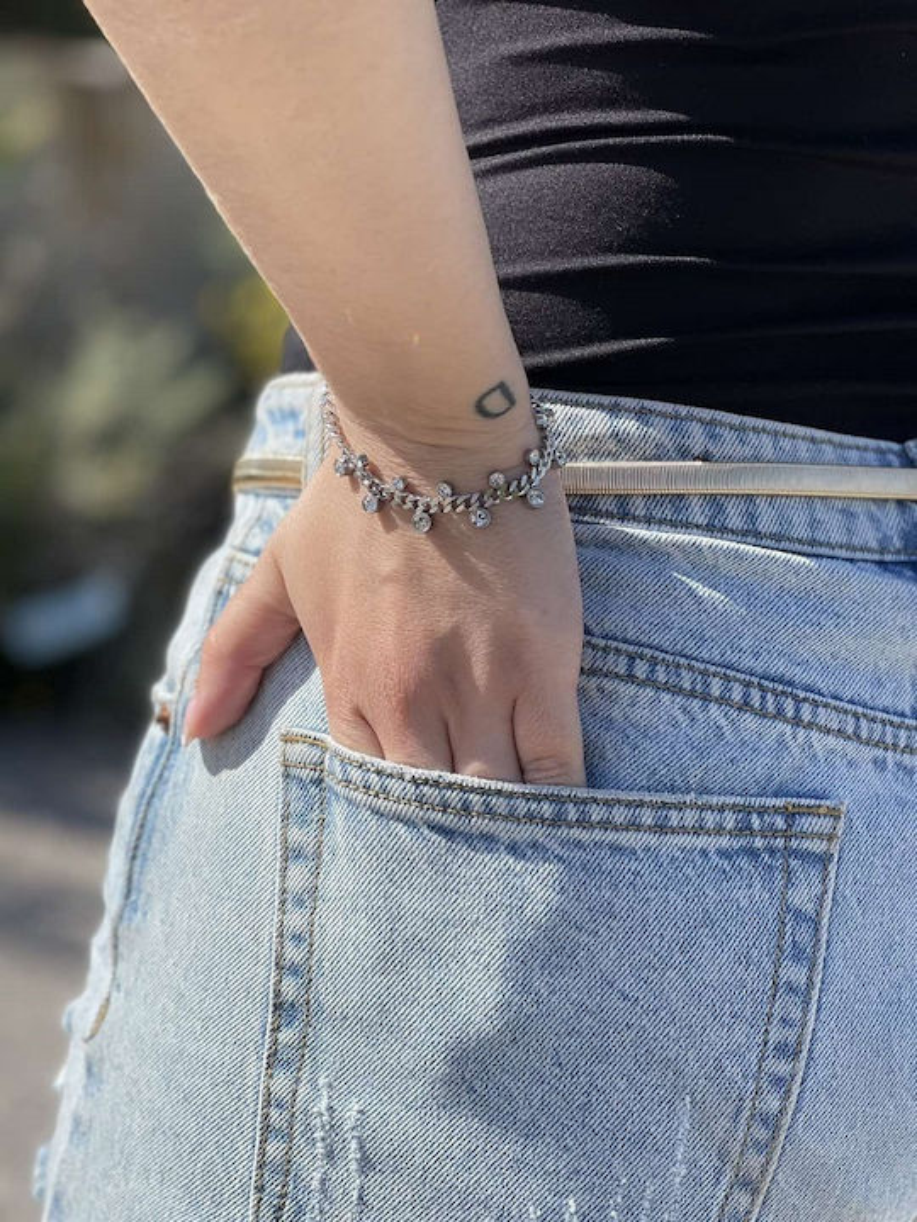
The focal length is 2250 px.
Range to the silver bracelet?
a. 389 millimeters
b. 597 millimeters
b.
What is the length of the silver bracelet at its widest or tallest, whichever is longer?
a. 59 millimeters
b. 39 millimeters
a.
